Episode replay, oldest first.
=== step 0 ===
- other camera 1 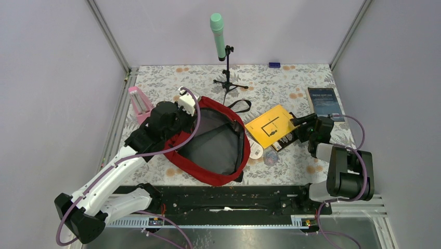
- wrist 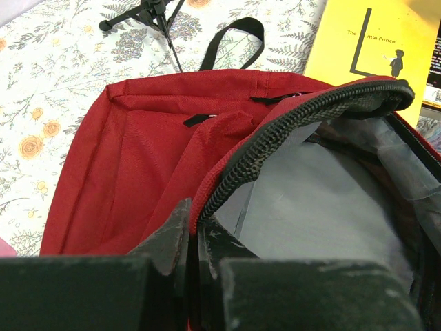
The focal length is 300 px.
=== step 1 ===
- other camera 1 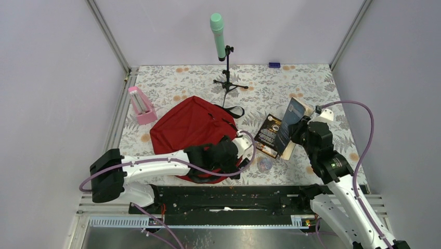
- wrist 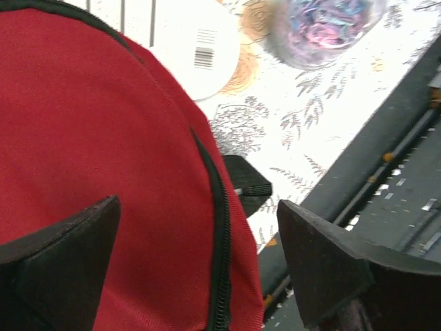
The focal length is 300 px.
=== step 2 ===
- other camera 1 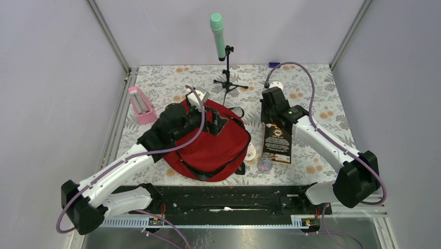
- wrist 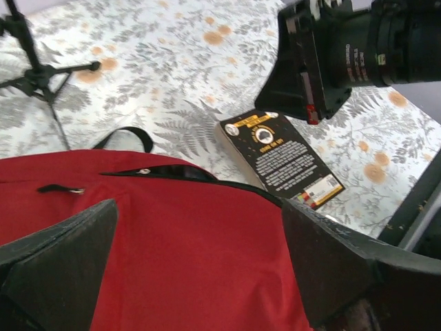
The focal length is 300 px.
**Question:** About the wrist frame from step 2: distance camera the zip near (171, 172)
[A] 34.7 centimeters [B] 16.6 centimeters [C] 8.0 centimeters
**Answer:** [A] 34.7 centimeters

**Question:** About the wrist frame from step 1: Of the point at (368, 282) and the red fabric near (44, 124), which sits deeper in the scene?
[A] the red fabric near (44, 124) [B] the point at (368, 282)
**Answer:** [A] the red fabric near (44, 124)

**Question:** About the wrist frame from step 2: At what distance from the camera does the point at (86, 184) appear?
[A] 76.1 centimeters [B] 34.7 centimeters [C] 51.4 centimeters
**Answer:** [B] 34.7 centimeters

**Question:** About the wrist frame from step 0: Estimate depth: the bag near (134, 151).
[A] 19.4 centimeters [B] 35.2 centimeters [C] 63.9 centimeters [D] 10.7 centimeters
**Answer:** [B] 35.2 centimeters

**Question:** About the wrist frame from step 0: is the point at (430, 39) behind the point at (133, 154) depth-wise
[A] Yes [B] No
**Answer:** [A] Yes

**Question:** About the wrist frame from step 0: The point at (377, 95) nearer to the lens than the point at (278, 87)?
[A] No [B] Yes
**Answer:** [B] Yes

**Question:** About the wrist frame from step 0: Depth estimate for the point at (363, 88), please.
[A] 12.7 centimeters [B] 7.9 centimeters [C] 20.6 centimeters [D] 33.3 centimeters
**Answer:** [A] 12.7 centimeters

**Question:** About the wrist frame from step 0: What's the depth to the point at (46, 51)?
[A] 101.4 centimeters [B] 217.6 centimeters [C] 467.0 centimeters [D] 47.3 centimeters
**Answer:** [D] 47.3 centimeters

